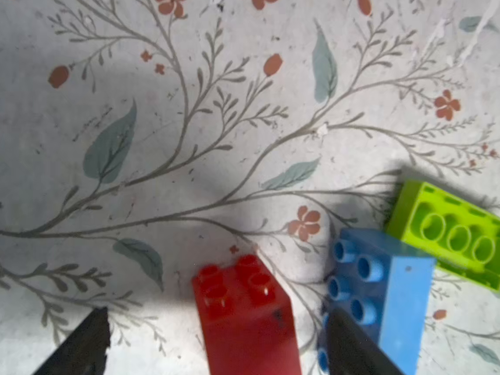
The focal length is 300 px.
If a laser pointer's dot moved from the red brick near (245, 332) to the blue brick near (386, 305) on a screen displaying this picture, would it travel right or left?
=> Right
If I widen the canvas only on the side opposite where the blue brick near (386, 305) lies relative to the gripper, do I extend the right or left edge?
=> Left
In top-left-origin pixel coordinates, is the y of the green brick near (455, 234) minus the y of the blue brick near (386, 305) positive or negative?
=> Negative
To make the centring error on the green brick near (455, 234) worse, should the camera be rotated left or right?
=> Left
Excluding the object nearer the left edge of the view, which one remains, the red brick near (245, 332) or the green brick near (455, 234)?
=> The green brick
